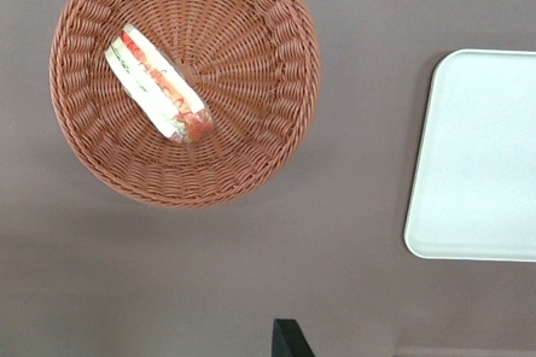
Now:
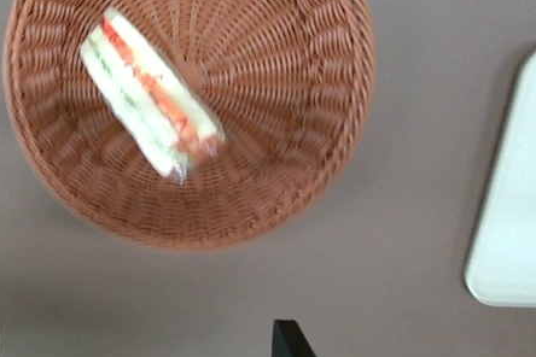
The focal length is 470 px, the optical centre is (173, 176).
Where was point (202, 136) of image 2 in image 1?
[194, 111]
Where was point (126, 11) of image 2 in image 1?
[139, 26]
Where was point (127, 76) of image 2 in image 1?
[140, 71]
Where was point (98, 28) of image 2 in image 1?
[118, 39]
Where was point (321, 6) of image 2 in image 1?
[281, 24]
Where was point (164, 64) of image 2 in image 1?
[168, 63]
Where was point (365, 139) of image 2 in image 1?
[320, 125]
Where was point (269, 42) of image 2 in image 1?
[245, 50]
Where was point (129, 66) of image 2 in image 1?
[142, 65]
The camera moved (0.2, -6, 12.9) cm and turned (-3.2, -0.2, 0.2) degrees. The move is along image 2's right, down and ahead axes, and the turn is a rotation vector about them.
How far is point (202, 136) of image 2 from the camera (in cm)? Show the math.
Match in image 1: (194, 111)
Lens distortion: small
With the camera's turn undone = (194, 111) rotated by (3.2, 0.2, -0.2) degrees = (196, 84)
Disparity in y = 84 - 136 = -52 px
Pixels from centre = 84 - 176 = -92 px
Depth = (focal length · move down - pixels from centre · move ahead) / disparity = (470 · (-6) - (-92) · 12.9) / (-52) = (-2820 - (-1186.8)) / (-52) = -1633.2 / (-52) = 31.4 cm
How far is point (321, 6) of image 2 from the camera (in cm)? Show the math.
Match in image 1: (281, 24)
Lens distortion: small
With the camera's turn undone = (281, 24) rotated by (3.2, 0.2, -0.2) degrees = (284, -6)
Disparity in x = 284 - 321 = -37 px
Pixels from centre = 284 - 173 = 111 px
Depth = (focal length · move right - pixels from centre · move ahead) / disparity = (470 · 0.2 - 111 · 12.9) / (-37) = (94 - 1431.9) / (-37) = -1337.9 / (-37) = 36.2 cm
